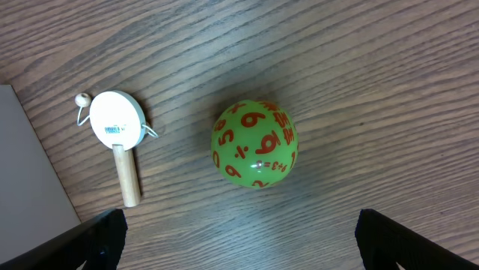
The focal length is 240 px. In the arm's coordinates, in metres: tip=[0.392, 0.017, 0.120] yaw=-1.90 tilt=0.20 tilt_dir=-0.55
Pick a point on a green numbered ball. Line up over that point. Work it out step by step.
Green numbered ball: at (255, 134)
Spot straight below the gripper: (233, 165)
Offset right in the picture ≈ 0.014 m
Offset up in the picture ≈ 0.021 m
Picture right, in the arm's axes = (cos(yaw), sin(yaw)) = (cos(-1.90), sin(-1.90)) = (-0.323, -0.946)
Picture up, in the arm's axes = (-sin(yaw), cos(yaw)) = (0.946, -0.323)
Move = offset right × picture right + offset up × picture up = 0.014 × (-0.323, -0.946) + 0.021 × (0.946, -0.323) = (0.015, -0.020) m
Goal = tip + move = (0.392, 0.017) + (0.015, -0.020) = (0.407, -0.003) m
Distance to move = √(0.015² + (-0.020)²) = 0.025 m
Lined up already (within 0.02 m)? 0.025 ≥ 0.02, so no
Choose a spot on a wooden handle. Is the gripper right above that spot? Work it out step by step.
Wooden handle: at (123, 156)
Spot straight below the gripper: (233, 165)
Offset right in the picture ≈ -0.093 m
Offset up in the picture ≈ -0.010 m (as if seen from straight overhead; perspective puts the point's pixel above the landing spot)
Picture right, in the arm's axes = (cos(yaw), sin(yaw)) = (cos(-1.90), sin(-1.90)) = (-0.323, -0.946)
Picture up, in the arm's axes = (-sin(yaw), cos(yaw)) = (0.946, -0.323)
Move = offset right × picture right + offset up × picture up = -0.093 × (-0.323, -0.946) + (-0.010) × (0.946, -0.323) = (0.021, 0.091) m
Goal = tip + move = (0.392, 0.017) + (0.021, 0.091) = (0.413, 0.108) m
Distance to move = √(0.021² + 0.091²) = 0.093 m
Lined up (within 0.02 m)? 0.093 ≥ 0.02, so no
